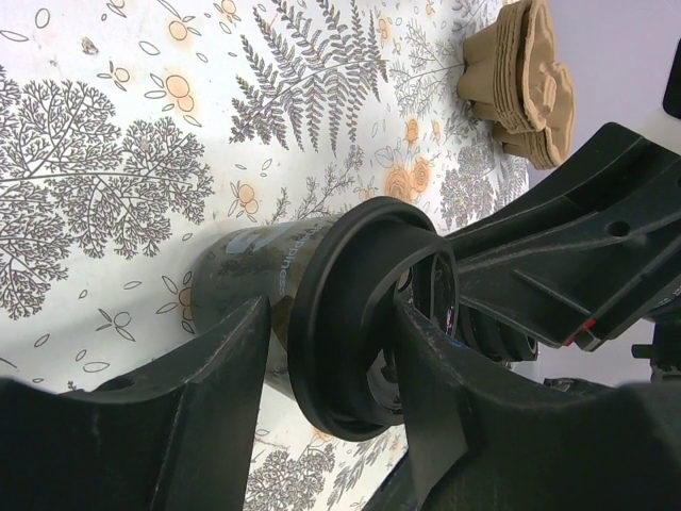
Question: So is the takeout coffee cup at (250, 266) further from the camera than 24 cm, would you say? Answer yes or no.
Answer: no

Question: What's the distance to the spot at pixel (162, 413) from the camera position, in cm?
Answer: 5.7 cm

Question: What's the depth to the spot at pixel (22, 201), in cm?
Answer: 14.5 cm

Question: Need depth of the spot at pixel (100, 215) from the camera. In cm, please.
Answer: 16.5 cm

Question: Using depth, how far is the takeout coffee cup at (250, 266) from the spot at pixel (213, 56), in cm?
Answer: 10.7 cm

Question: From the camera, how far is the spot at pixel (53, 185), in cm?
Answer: 15.2 cm

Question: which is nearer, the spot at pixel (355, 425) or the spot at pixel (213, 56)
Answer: the spot at pixel (355, 425)

